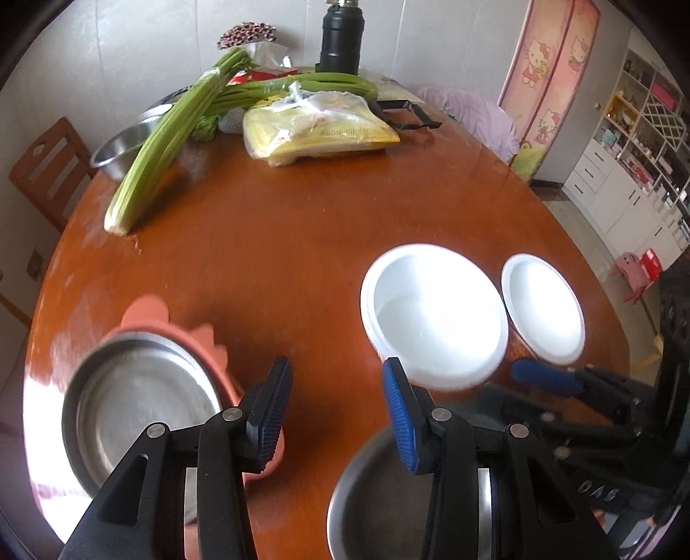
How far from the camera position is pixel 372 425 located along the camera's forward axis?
0.567ft

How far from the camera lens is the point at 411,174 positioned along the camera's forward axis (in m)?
0.34

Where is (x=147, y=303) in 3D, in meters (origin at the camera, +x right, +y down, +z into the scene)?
(-0.147, 0.006, 0.164)

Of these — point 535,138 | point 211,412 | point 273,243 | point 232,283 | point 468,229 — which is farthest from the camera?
point 535,138

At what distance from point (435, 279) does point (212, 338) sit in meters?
0.17

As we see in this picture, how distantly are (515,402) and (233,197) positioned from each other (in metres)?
0.33

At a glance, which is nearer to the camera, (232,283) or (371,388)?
(371,388)

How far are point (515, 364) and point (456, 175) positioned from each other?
12.46 inches

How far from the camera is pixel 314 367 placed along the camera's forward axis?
19.2cm

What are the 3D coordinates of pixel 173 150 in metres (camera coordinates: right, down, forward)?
(-0.225, -0.195, 0.267)

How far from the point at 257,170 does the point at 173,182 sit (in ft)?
0.42

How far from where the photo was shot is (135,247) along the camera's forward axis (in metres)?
0.24

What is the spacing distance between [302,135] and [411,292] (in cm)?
23.2

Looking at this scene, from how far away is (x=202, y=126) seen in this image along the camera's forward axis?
35.6 centimetres

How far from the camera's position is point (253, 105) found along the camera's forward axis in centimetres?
35.1

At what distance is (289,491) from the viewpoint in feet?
0.47

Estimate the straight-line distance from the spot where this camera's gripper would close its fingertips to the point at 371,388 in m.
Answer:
0.07

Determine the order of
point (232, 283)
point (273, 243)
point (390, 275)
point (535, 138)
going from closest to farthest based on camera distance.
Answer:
point (390, 275) < point (232, 283) < point (273, 243) < point (535, 138)

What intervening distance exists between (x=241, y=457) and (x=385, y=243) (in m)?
0.24

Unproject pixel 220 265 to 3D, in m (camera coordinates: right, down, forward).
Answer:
(-0.114, -0.028, 0.234)

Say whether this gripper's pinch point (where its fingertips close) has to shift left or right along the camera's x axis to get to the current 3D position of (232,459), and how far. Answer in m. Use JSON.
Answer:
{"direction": "left", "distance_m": 0.029}

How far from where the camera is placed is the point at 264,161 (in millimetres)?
331

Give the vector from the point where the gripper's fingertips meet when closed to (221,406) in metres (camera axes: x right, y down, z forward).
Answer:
(-0.071, 0.032, 0.009)

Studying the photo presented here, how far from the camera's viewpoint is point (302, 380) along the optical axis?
18.7 centimetres

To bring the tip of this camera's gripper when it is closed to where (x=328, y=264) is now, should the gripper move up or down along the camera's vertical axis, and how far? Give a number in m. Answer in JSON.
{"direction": "up", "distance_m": 0.063}

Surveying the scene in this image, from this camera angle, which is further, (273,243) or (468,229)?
(468,229)

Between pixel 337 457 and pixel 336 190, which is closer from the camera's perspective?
pixel 337 457
